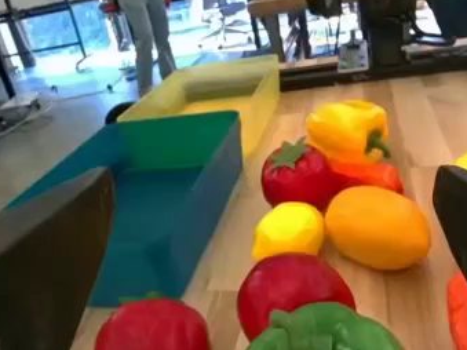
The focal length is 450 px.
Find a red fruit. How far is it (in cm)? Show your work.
Location: (291, 280)
Opposite edges: (238, 305), (338, 275)
Apparent size = √((338 − 238)² + (305 − 275)²) = 104 px
True size ≈ 6.3 cm
Depth = focal length × true size / apparent size = 450 × 6.3 / 104 = 27.3 cm
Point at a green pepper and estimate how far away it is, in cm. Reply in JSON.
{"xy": [321, 330], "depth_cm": 20.3}
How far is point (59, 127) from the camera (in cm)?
367.2
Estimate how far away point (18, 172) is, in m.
2.929
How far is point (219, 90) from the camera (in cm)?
79.8
